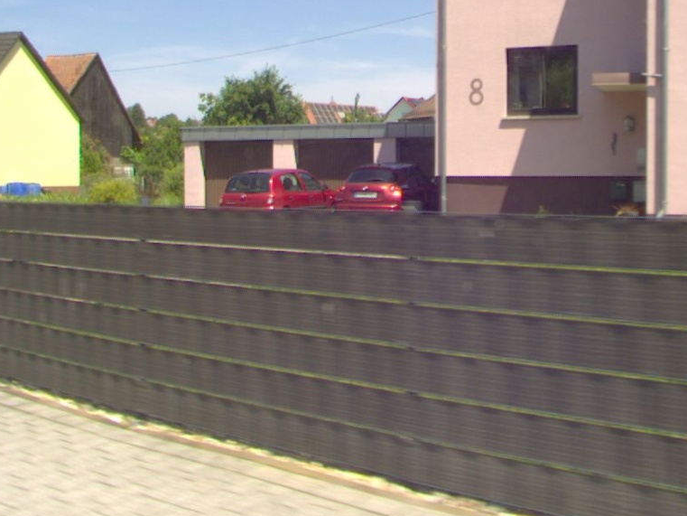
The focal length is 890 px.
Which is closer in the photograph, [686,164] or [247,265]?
[247,265]

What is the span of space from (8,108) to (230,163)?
48.8ft

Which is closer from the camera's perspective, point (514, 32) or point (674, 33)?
point (674, 33)

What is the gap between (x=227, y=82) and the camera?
79.2 m

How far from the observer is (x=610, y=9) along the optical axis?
53.6 ft

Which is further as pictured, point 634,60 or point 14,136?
point 14,136

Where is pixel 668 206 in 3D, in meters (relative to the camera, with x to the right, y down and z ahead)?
(5.53, -0.84, 14.65)

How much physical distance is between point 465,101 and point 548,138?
184cm

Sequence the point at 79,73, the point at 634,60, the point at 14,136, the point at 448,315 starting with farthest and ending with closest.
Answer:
the point at 79,73 > the point at 14,136 > the point at 634,60 > the point at 448,315

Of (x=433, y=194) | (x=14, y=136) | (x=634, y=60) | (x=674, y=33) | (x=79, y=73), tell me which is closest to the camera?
(x=674, y=33)

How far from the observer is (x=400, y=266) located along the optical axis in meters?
4.14

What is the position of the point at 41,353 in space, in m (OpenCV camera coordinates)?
(-2.04, 0.61, 6.29)

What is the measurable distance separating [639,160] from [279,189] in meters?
7.88

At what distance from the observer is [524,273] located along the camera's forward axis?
3.69 meters

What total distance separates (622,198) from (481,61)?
12.5 feet

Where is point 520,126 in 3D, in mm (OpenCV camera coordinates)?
(3540, -2500, 17266)

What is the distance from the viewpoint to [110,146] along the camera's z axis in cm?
6753

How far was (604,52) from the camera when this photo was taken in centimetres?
1645

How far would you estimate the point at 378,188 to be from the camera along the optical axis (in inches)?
757

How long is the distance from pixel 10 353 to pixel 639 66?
519 inches

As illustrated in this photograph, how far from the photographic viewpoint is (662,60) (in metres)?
14.6

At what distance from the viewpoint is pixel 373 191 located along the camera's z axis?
1927 centimetres

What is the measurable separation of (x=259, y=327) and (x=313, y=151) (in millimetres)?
20892
